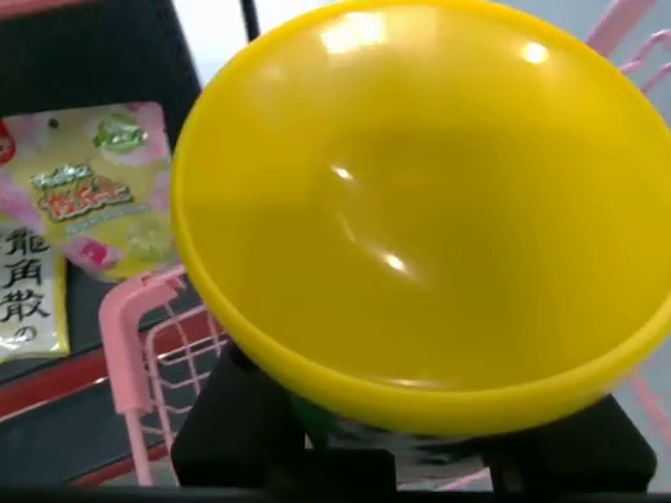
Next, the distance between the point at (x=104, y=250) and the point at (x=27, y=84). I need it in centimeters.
Straight line: 23.8 cm.
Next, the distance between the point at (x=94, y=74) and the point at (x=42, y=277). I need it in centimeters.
Straight line: 24.8 cm.
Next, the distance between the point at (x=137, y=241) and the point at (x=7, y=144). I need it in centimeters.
Straight line: 13.3 cm.
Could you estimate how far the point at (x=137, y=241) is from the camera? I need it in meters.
It's roughly 0.460 m from the lens.
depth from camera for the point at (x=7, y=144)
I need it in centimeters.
Its depth is about 37.9 cm.
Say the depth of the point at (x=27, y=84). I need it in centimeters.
Roughly 52.8 cm from the viewpoint.
